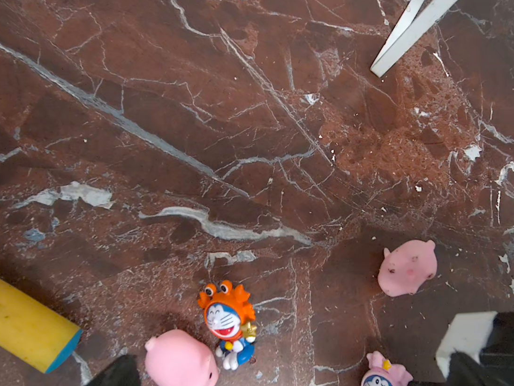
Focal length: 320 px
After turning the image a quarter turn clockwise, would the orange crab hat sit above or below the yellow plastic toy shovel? below
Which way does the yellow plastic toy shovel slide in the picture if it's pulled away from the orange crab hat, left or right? left
